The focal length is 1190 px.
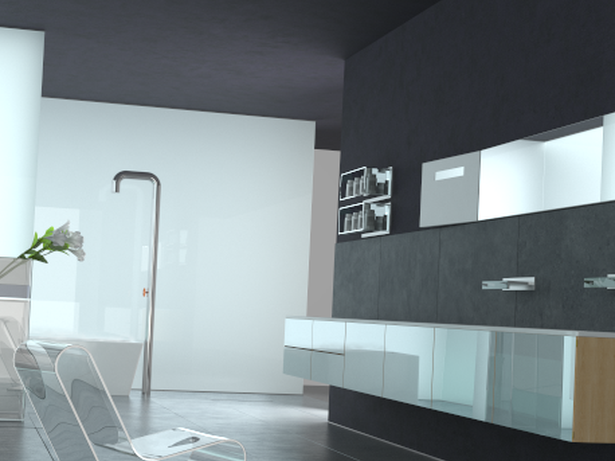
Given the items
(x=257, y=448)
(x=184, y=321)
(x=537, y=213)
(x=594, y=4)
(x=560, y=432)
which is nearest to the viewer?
(x=560, y=432)

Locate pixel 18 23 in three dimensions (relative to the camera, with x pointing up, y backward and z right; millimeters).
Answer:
(2008, -11524, -2813)

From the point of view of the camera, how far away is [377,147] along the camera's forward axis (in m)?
11.4

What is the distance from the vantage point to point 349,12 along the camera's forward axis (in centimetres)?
1064

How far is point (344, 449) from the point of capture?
985 centimetres

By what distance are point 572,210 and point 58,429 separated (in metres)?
3.48

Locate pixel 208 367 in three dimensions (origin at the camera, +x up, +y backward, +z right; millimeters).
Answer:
(-1841, -15901, -1328)

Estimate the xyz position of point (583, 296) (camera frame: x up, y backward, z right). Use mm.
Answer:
(-410, -7456, 1707)

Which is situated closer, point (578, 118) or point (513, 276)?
point (578, 118)

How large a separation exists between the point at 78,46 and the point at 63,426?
21.5 ft

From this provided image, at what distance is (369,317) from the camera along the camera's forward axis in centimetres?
1124

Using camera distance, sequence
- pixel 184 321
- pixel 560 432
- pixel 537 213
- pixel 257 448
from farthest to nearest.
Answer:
pixel 184 321, pixel 257 448, pixel 537 213, pixel 560 432

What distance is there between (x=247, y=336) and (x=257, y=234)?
4.57 ft

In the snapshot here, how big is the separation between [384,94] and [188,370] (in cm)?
596

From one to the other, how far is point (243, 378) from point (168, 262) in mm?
1869

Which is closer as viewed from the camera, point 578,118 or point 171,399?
point 578,118

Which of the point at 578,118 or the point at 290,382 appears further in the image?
the point at 290,382

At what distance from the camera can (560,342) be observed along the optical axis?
619 centimetres

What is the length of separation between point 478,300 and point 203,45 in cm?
464

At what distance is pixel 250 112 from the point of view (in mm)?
16091

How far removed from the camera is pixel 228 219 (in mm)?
16105

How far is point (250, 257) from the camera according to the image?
1615 centimetres

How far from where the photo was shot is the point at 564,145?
7.79 metres
